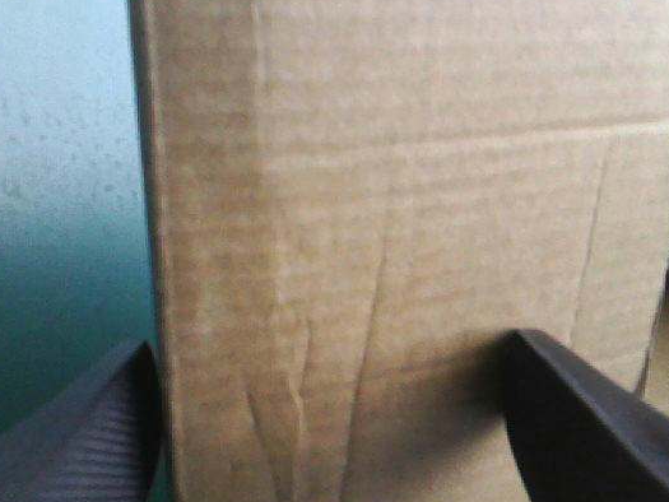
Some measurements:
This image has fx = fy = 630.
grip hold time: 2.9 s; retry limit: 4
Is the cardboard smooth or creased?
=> Creased
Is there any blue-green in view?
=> Yes, on the left
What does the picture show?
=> A close-up of creased brown cardboard in front of a blue-green surface, with dark gripper fingers at the lower edges.
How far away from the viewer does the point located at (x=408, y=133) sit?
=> 9.4 centimetres
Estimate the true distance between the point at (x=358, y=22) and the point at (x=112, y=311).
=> 27.7 centimetres
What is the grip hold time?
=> 2.9 s
